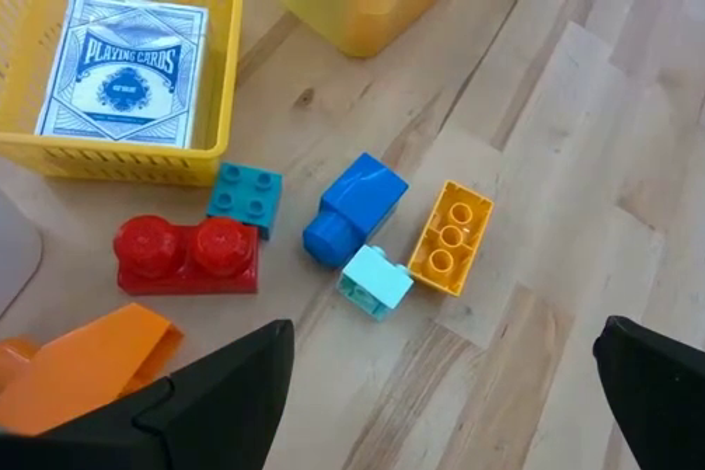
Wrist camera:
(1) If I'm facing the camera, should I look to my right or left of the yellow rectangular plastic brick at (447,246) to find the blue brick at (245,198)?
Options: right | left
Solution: right
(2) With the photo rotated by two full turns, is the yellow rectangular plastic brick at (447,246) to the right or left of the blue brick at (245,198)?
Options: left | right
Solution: right
